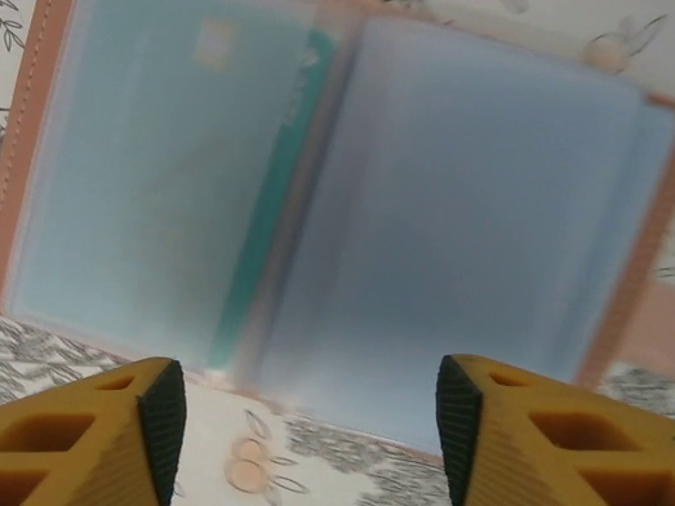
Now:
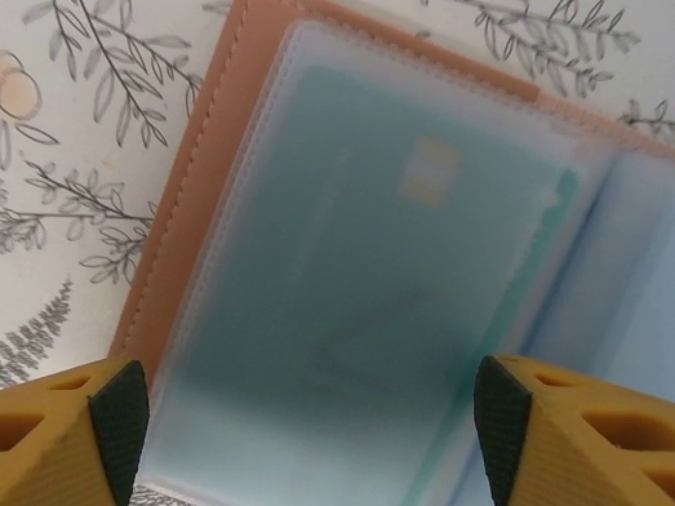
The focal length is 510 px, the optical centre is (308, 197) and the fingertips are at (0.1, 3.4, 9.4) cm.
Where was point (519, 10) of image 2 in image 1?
out of view
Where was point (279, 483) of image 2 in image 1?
[119, 311]
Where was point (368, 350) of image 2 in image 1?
[177, 194]
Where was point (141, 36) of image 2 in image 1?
out of view
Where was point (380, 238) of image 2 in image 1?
[178, 100]
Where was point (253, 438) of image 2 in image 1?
[95, 274]
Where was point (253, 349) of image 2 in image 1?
[89, 201]
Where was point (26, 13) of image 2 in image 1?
out of view
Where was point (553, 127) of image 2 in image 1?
out of view
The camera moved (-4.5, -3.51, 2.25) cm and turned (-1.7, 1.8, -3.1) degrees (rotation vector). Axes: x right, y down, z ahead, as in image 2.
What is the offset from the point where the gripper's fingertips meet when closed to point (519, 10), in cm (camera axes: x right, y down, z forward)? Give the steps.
In image 1: out of view, so can't triangulate
Depth ≈ 9.5 cm
Right of the camera = (x - centre x) * depth / focal length = (519 - 308) * 9.5 / 510 = 3.9 cm
Down from the camera = (y - centre y) * depth / focal length = (10 - 197) * 9.5 / 510 = -3.5 cm
Offset = (right, down, depth) - fingertips = (3.9, -3.5, 9.5) - (0.1, 3.4, 9.4) = (3.8, -6.9, 0.1) cm
Between the fingers? no
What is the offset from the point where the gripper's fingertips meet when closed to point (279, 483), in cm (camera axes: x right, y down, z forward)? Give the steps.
In image 1: (119, 311)
Lens distortion: small
Corrected for the turn = (119, 311) rotated by (1.7, -1.8, 3.1) degrees = (96, 286)
Shift in y = 286 - 483 = -197 px
Pixels from centre = 286 - 197 = 89 px
Depth = (focal length * move down - pixels from centre * move ahead) / shift = (510 * (-3.51) - 89 * 2.25) / (-197) = (-1790.1 - 200.25) / (-197) = -1990.35 / (-197) = 10.1 cm
Right of the camera = (x - centre x) * depth / focal length = (279 - 308) * 10.1 / 510 = -0.6 cm
Down from the camera = (y - centre y) * depth / focal length = (483 - 197) * 10.1 / 510 = 5.7 cm
Offset = (right, down, depth) - fingertips = (-0.6, 5.7, 10.1) - (0.1, 3.4, 9.4) = (-0.7, 2.3, 0.7) cm
Between the fingers? no
